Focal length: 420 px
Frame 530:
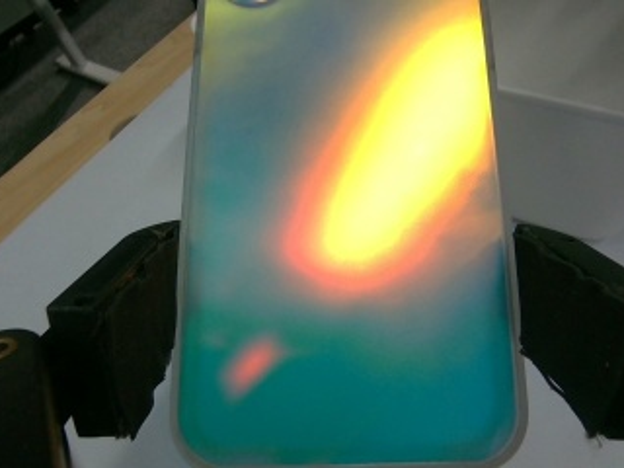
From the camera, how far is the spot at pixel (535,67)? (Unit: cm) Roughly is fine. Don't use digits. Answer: twenty-six centimetres
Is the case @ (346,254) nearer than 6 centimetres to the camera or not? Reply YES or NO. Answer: NO
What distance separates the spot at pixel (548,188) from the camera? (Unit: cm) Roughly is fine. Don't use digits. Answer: twenty-two centimetres
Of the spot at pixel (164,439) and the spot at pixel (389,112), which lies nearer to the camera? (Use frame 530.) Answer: the spot at pixel (389,112)
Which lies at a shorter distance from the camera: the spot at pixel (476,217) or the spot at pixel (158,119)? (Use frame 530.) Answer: the spot at pixel (476,217)
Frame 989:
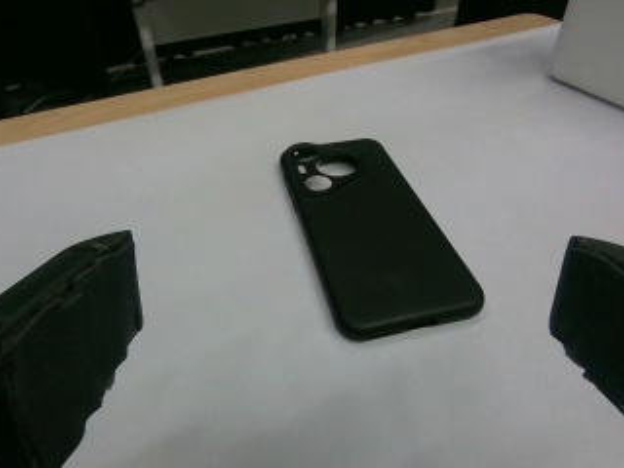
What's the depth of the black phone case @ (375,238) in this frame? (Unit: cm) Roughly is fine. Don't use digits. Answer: twenty-four centimetres
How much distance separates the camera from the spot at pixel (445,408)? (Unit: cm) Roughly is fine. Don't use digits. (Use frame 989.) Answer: eighteen centimetres
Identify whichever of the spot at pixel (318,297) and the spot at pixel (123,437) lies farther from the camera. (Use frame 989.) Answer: the spot at pixel (318,297)
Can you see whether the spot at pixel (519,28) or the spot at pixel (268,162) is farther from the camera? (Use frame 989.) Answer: the spot at pixel (519,28)
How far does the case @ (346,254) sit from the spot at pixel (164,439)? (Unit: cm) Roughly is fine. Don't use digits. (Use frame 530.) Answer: nineteen centimetres
